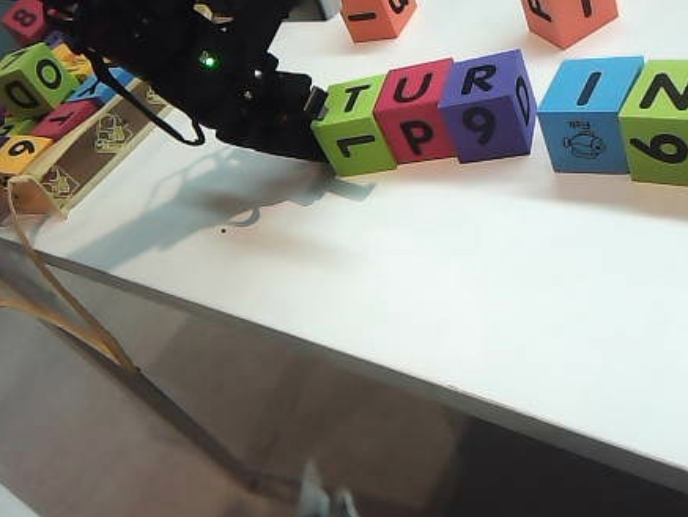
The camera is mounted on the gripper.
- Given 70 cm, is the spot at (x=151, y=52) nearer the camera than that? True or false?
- true
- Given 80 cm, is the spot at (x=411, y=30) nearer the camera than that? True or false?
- true
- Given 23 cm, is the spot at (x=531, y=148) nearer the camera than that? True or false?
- false
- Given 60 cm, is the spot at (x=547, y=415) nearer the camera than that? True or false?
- true
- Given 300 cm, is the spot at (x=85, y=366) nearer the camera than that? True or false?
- true
